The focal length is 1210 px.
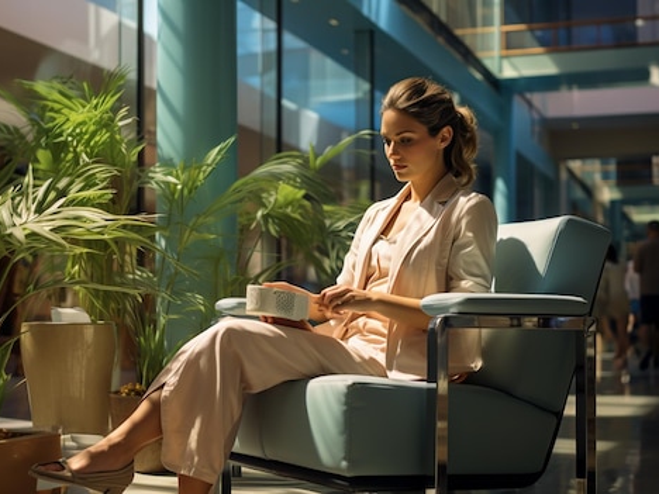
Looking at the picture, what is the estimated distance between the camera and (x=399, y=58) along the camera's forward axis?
11042mm

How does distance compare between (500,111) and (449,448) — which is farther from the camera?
(500,111)

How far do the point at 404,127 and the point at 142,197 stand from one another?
382cm

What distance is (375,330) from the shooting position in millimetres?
3307

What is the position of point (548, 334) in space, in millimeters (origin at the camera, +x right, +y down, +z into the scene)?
(563, 225, 3130)

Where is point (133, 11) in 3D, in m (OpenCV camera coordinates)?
(-1.11, -1.33, 6.84)

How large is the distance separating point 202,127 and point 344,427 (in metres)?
3.19

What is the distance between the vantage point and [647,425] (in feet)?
21.5

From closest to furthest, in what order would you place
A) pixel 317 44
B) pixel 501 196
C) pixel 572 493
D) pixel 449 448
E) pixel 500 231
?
pixel 449 448
pixel 500 231
pixel 572 493
pixel 317 44
pixel 501 196

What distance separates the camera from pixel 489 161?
1485 centimetres

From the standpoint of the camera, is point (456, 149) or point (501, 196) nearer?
point (456, 149)

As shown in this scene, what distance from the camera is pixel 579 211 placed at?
1766 cm

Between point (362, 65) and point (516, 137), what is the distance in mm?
5675

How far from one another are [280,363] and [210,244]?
97.9 inches

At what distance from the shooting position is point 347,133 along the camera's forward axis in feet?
32.0

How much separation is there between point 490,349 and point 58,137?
7.93ft

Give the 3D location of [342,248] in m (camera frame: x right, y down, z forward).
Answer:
(0.07, 0.01, 5.91)

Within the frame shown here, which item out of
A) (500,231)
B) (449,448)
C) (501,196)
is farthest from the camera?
(501,196)

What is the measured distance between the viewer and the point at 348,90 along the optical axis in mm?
9788

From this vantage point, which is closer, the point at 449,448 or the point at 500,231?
the point at 449,448

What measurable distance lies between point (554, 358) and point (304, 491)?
54.1 inches

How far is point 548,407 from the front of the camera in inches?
122

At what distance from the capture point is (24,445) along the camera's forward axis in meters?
3.16
